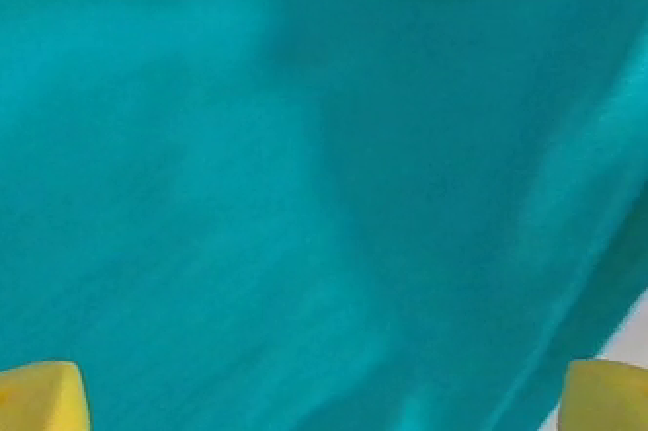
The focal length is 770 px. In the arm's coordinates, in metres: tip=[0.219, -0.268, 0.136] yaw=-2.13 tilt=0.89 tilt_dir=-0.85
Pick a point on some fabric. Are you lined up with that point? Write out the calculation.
Fabric: pixel (260, 32)
Spot straight below the gripper: (172, 415)
Offset right in the image: about 0.019 m
Offset up in the image: about 0.107 m
Image right, in the arm's axes = (cos(yaw), sin(yaw)) = (cos(-2.13), sin(-2.13)) = (-0.531, -0.848)
Image up, in the arm's axes = (-sin(yaw), cos(yaw)) = (0.848, -0.531)
Move = offset right * image right + offset up * image up = 0.019 * (-0.531, -0.848) + 0.107 * (0.848, -0.531) = (0.081, -0.073) m
Goal = tip + move = (0.219, -0.268) + (0.081, -0.073) = (0.300, -0.341) m
Length of the move = sqrt(0.081^2 + (-0.073)^2) = 0.109 m
Lined up (within 0.02 m)? 0.109 >= 0.02, so no
